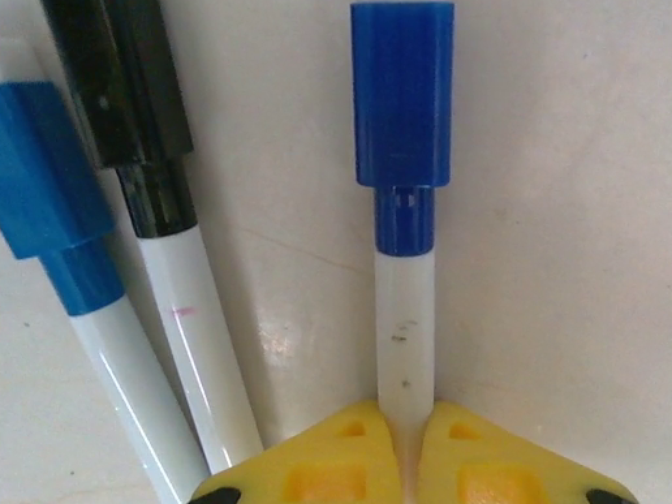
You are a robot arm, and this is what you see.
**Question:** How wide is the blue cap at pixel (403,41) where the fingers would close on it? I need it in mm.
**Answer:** Something like 12 millimeters.

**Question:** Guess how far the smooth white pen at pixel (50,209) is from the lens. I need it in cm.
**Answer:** I'd say 7.3 centimeters.

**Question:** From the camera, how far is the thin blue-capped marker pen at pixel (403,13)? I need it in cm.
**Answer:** The depth is 6.3 centimeters.

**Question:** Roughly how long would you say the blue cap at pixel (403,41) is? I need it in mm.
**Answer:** I'd guess 33 millimeters.

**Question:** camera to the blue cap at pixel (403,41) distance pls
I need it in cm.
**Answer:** It's roughly 6.3 centimeters from the lens.

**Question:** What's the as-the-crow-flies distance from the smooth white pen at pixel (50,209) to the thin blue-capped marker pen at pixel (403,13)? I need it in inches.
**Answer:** Looks like 2.2 inches.

